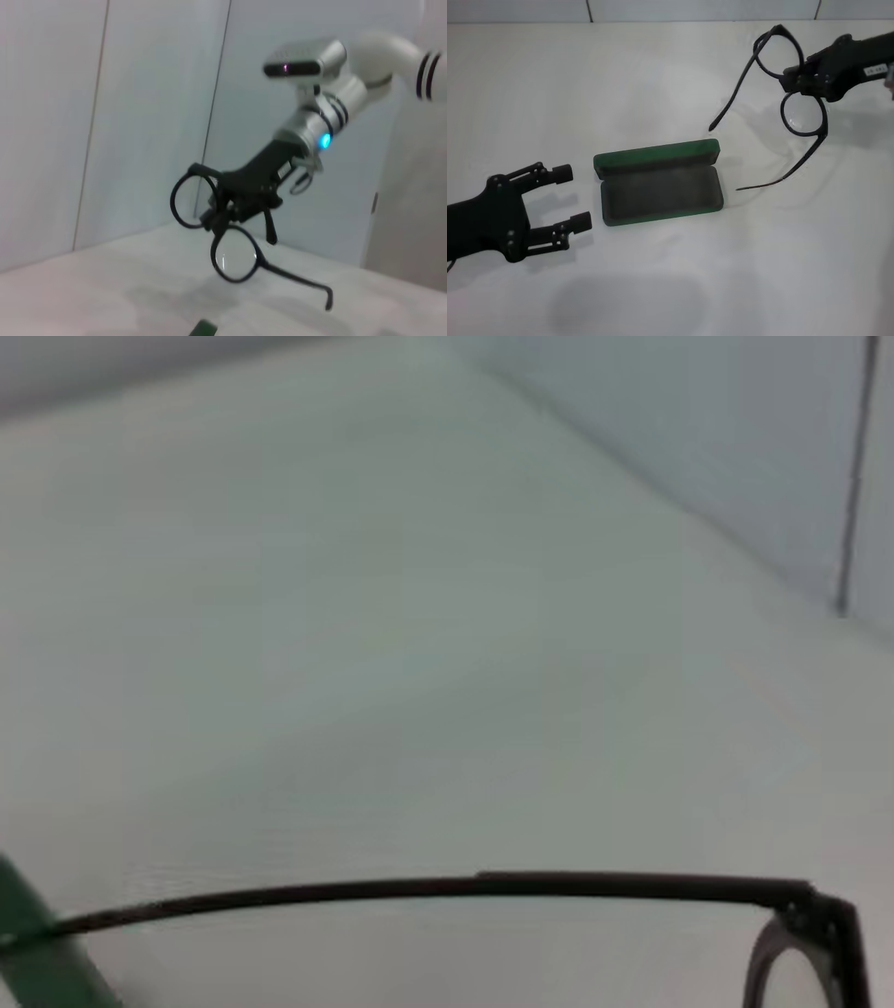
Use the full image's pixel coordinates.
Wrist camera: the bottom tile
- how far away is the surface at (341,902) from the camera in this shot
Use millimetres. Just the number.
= 459
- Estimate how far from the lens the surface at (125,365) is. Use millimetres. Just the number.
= 798
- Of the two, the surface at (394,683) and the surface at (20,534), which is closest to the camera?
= surface at (394,683)
